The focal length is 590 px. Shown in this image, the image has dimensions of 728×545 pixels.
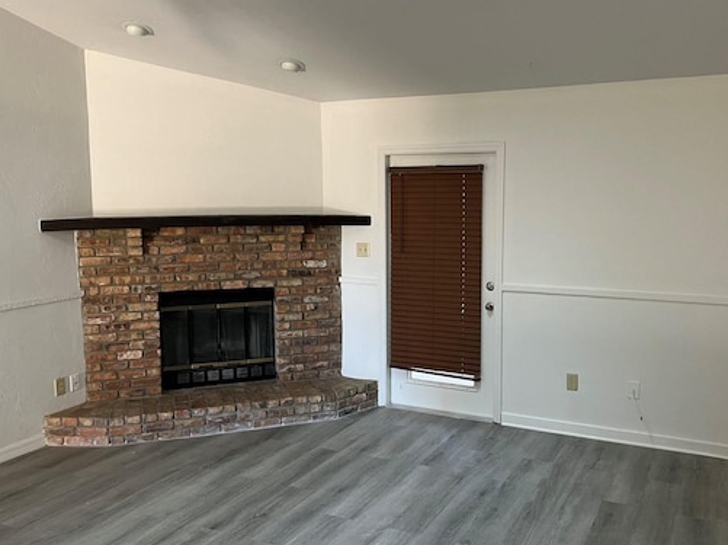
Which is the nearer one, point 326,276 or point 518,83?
point 518,83

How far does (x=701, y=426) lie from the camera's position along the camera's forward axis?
3.51 metres

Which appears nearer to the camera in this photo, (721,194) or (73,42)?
(721,194)

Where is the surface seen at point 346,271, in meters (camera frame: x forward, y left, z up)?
(4.75, 0.13, 0.01)

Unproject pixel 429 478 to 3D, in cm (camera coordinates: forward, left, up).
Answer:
(339, -38, -118)

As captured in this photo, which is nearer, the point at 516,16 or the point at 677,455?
the point at 516,16

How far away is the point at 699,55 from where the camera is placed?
119 inches

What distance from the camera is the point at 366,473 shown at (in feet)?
11.5

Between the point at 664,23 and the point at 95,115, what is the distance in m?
3.58

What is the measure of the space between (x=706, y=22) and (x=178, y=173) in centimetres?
345

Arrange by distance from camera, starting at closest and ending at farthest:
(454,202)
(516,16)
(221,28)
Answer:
(516,16) < (221,28) < (454,202)

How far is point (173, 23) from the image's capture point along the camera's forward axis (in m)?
3.44

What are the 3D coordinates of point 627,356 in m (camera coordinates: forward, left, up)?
(3.69, -1.68, -0.54)

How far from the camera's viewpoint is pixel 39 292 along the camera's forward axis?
155 inches

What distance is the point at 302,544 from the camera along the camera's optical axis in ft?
9.08

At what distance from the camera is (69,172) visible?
4.05m

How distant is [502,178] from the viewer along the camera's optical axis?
4.01 meters

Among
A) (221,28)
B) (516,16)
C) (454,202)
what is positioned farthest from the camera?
(454,202)

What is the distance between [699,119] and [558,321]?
151 cm

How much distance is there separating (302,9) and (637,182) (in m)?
2.22

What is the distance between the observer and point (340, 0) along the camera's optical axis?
9.47ft

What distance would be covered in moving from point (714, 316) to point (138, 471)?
11.6ft

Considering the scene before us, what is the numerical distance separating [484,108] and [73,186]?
2.83 meters
